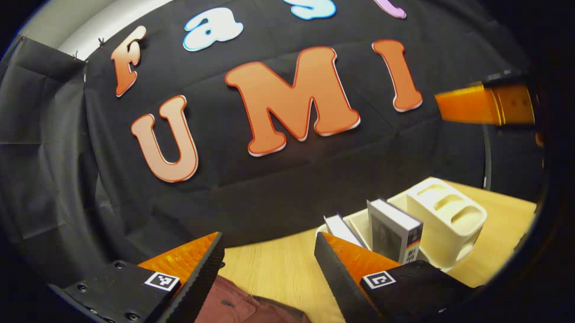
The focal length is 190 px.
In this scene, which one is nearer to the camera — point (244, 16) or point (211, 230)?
point (244, 16)

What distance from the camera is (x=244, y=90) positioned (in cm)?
53.3

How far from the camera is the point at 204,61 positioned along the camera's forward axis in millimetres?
502

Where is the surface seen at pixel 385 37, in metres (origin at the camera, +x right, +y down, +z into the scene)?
(0.392, -0.508, 0.496)

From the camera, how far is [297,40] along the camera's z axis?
1.681 feet

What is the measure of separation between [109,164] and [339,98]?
0.995m

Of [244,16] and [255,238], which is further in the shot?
[255,238]

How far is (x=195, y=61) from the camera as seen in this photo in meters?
0.499

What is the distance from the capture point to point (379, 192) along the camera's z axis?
27.19 inches

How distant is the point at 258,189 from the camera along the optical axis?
0.644 metres

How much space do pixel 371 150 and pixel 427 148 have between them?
0.252m

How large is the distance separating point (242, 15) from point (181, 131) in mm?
530

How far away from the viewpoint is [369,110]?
59.4 centimetres

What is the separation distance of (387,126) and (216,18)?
29.93 inches

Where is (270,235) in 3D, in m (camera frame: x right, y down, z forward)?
(-0.060, 0.343, 0.720)

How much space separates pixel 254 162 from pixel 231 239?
1.320 ft

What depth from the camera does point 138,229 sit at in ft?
2.000

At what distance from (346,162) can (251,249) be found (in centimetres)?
54.5

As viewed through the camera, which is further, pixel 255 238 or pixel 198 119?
pixel 255 238

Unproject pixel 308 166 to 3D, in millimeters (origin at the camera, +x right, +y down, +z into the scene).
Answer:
(72, 20, 630)

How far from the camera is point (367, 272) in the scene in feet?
0.295
